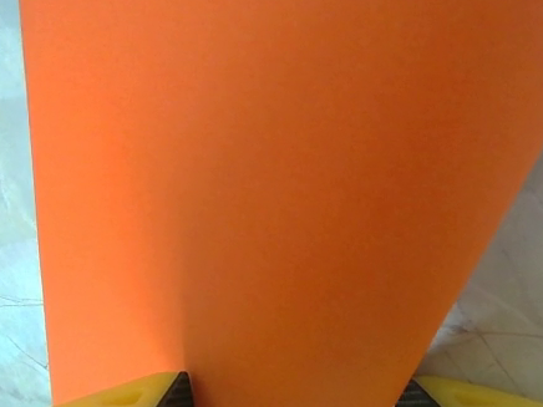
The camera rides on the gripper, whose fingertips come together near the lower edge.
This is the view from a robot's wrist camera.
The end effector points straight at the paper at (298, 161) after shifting 0.0 inches to the left and 1.9 inches up.
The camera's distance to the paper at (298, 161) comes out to 2.9 inches.
